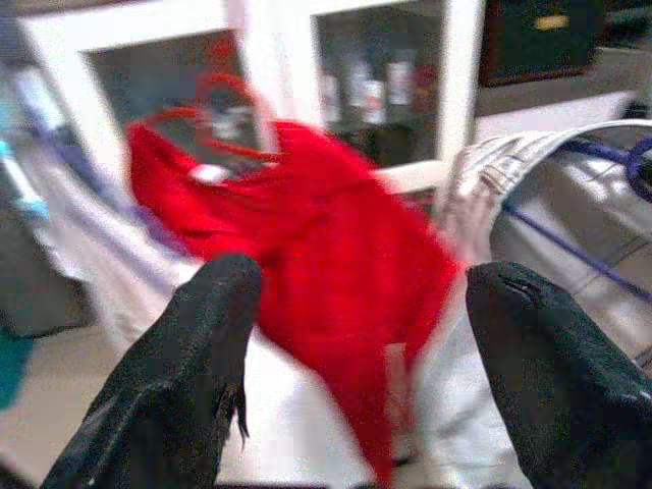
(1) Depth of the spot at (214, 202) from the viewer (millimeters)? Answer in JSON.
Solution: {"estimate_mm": 354}
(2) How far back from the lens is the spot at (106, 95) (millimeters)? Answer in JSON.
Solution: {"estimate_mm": 679}
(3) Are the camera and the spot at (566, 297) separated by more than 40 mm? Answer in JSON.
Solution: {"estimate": true}
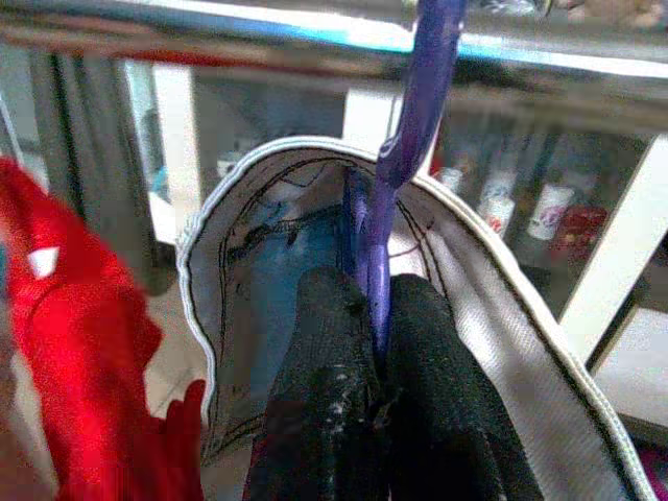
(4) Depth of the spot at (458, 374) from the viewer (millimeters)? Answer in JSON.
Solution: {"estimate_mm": 64}
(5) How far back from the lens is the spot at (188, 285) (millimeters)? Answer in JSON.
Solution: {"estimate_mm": 140}
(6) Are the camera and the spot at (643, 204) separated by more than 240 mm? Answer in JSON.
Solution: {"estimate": true}
